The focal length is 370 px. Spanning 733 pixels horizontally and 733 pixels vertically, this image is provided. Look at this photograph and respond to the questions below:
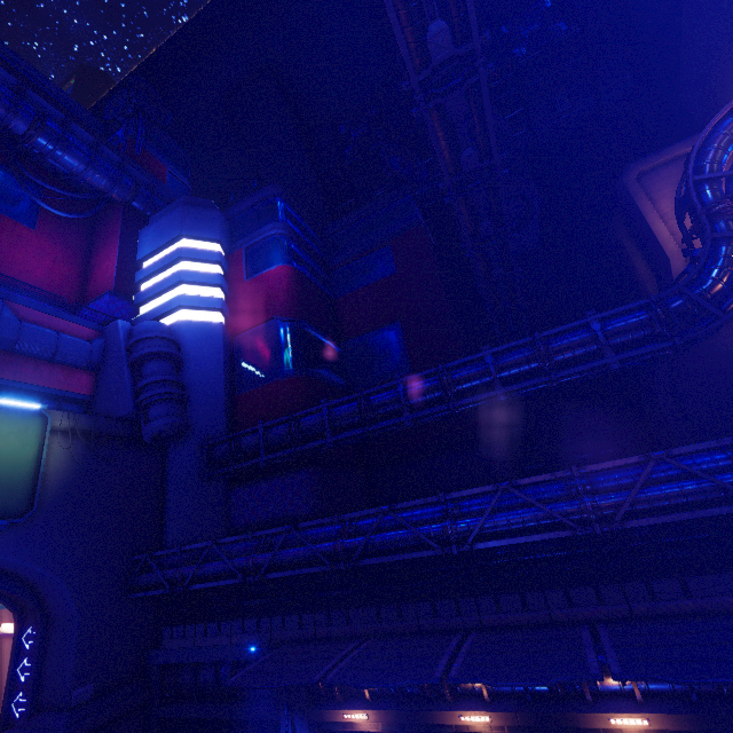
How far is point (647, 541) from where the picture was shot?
13.8 meters

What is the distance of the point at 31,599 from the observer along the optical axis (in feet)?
62.8

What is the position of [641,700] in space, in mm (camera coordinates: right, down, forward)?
(9025, 10938, 12008)

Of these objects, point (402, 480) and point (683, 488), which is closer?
point (683, 488)

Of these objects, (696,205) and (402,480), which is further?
(402,480)

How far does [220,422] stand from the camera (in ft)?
90.2

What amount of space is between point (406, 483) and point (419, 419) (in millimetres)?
10182

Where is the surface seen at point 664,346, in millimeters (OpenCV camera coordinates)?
(12885, -866, 15828)

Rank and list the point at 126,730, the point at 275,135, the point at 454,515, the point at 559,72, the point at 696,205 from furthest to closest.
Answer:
1. the point at 275,135
2. the point at 559,72
3. the point at 126,730
4. the point at 696,205
5. the point at 454,515

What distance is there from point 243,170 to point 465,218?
5974 cm

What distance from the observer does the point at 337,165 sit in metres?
56.3

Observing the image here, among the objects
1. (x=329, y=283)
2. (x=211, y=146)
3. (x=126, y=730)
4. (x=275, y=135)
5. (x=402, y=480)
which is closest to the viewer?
(x=126, y=730)

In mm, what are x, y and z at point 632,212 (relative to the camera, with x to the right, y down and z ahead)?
(17869, -10337, 24594)

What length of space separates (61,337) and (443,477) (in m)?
27.5

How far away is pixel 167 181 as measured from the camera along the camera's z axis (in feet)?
143

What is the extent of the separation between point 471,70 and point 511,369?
41.5 ft

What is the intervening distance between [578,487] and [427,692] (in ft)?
33.5

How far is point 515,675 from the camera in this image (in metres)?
10.1

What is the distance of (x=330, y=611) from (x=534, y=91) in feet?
201

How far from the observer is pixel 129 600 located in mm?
20906

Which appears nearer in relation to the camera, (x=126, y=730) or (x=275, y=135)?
(x=126, y=730)

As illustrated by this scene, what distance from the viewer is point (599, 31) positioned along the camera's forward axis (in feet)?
145

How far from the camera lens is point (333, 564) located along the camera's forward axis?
1614cm
